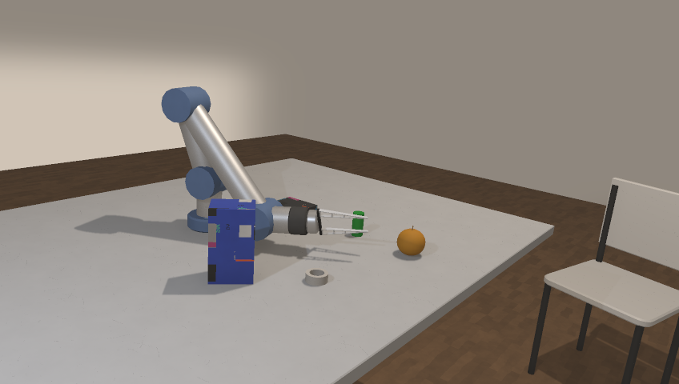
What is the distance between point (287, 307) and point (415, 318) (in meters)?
0.246

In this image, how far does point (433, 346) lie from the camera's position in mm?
2504

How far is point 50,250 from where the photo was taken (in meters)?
1.194

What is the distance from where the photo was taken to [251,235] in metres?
1.074

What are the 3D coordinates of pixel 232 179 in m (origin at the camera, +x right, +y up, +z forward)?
(-0.256, 0.030, 1.284)

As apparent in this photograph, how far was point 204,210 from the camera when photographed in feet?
4.496

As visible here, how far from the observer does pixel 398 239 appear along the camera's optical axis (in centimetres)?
130.9

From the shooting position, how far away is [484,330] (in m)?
2.680

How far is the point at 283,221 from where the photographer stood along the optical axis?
126.2 centimetres

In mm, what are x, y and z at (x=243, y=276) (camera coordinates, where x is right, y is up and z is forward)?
(-197, -173, 1097)

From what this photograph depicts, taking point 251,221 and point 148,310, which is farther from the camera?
point 251,221

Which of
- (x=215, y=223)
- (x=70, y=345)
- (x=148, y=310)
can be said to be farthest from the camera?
(x=215, y=223)

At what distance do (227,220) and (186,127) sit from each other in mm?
378

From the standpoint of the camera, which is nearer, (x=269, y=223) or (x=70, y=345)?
(x=70, y=345)

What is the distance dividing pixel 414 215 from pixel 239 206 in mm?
700

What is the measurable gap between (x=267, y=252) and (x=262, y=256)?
2.8 cm

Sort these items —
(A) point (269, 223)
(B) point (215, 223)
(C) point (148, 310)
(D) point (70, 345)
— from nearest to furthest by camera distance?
(D) point (70, 345), (C) point (148, 310), (B) point (215, 223), (A) point (269, 223)

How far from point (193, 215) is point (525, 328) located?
1.996m

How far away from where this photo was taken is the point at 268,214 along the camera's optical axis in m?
1.253

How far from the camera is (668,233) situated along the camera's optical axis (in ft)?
7.192

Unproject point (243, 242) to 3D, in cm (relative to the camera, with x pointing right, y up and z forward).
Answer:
(-19.3, -10.0, 107.6)

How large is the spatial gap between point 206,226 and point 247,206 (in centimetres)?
32.7
